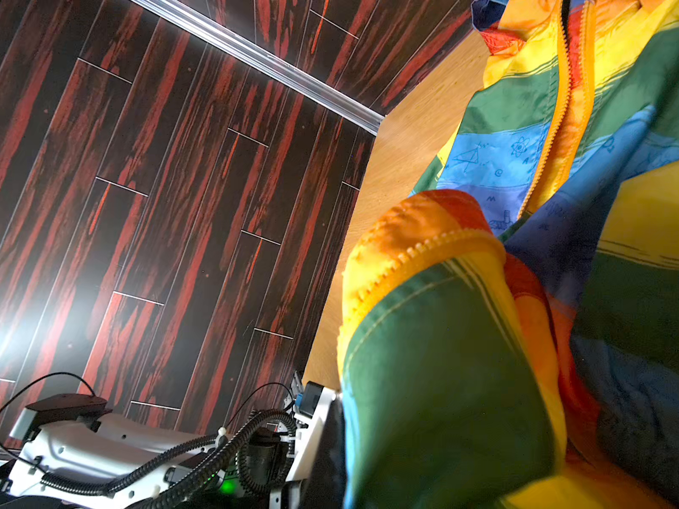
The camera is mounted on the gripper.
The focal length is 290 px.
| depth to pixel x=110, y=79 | 0.683 meters |
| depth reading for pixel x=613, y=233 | 0.162 meters |
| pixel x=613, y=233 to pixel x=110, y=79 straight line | 0.954 meters |
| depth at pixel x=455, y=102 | 0.444 meters |
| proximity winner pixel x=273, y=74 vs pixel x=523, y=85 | pixel x=523, y=85 |
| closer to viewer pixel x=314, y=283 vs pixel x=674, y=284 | pixel x=674, y=284 |
